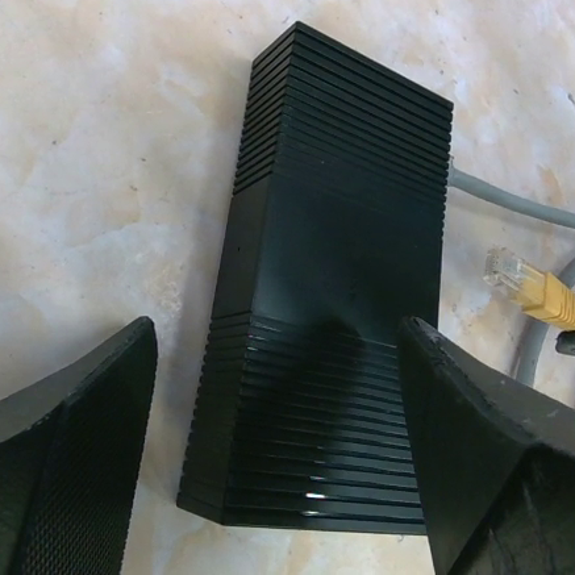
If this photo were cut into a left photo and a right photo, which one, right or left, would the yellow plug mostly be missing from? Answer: Left.
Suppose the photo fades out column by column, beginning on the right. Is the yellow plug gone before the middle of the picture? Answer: Yes.
